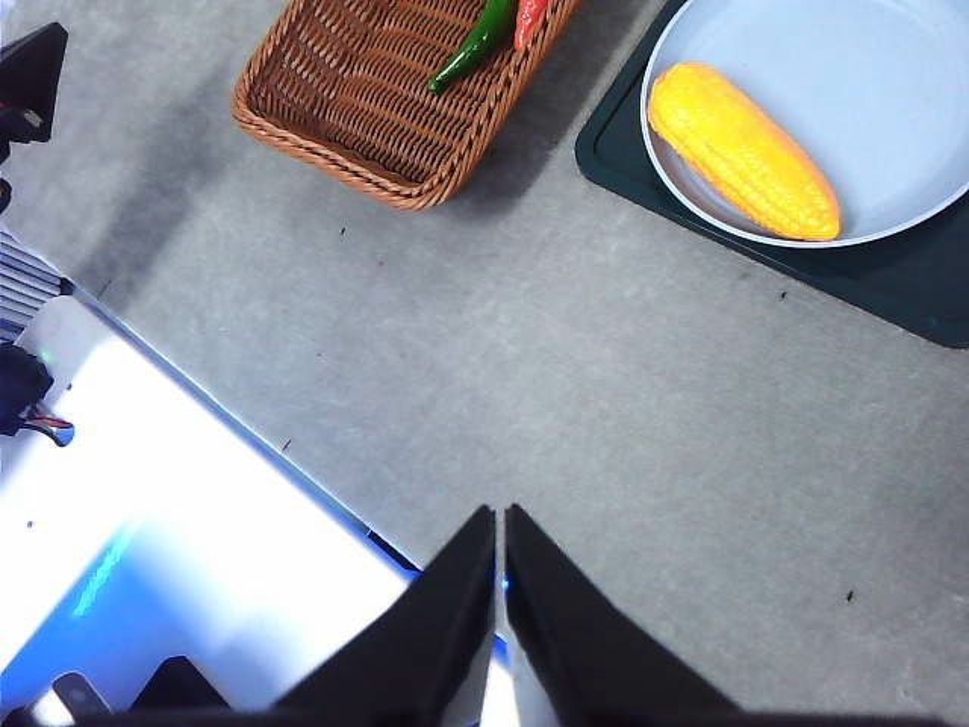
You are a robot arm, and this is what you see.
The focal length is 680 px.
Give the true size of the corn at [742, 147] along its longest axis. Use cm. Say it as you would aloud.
thirteen centimetres
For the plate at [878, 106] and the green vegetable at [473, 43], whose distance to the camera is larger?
the green vegetable
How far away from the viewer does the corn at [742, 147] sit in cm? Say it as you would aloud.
thirty-seven centimetres
